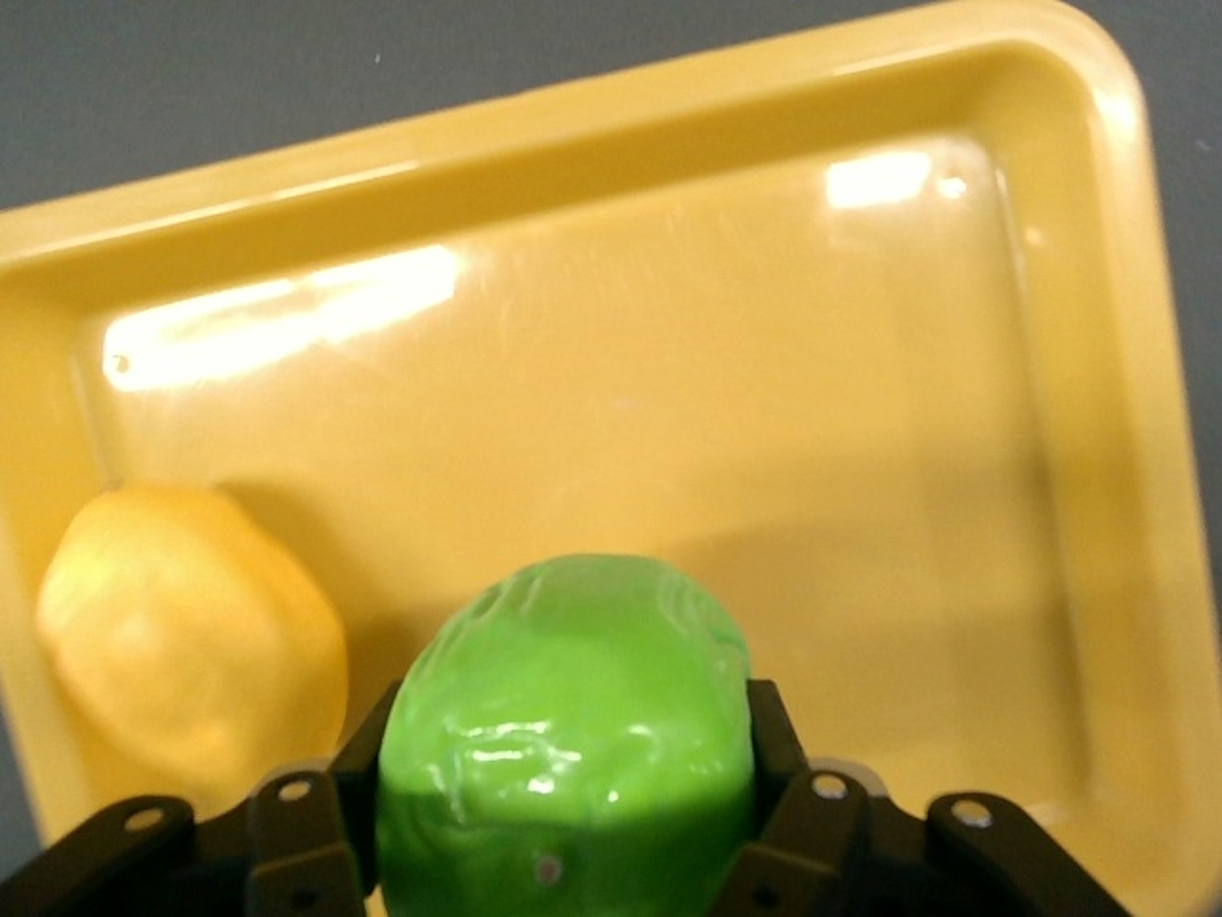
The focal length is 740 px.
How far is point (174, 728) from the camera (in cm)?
18.7
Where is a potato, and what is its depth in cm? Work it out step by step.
Position in the image: (193, 633)
Edges: (107, 738), (281, 549)
Apparent span = √((281 − 107)² + (738 − 549)²) = 257 px
Actual span ≈ 6.5 cm
Depth = focal length × actual span / apparent span = 740 × 6.5 / 257 = 18.7 cm
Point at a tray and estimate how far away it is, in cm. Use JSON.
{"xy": [764, 423], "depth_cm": 22.2}
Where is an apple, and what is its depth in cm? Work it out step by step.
Position in the image: (564, 717)
Edges: (384, 736), (751, 736)
Apparent span = 751 − 384 = 367 px
Actual span ≈ 5.9 cm
Depth = focal length × actual span / apparent span = 740 × 5.9 / 367 = 11.9 cm
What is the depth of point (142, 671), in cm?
18.5
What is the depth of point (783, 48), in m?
0.192
